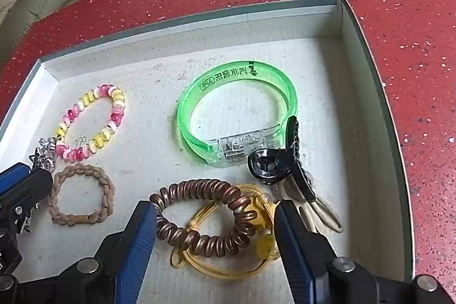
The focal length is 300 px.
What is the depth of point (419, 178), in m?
0.136
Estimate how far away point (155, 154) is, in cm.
19.2
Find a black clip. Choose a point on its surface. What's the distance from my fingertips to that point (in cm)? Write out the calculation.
Where the fingertips would meet: at (215, 215), depth ≈ 12.9 cm
Black clip: at (271, 166), depth ≈ 14.1 cm
Forward = object depth - fingertip depth = 14.1 - 12.9 = 1.2 cm
Right of the fingertips ≈ 2.7 cm
Down from the fingertips ≈ -2.1 cm
Total distance = sqrt(forward^2 + right^2 + down^2) = sqrt(1.2^2 + 2.7^2 + (-2.1)^2) = 3.6 cm
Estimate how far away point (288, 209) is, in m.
0.110
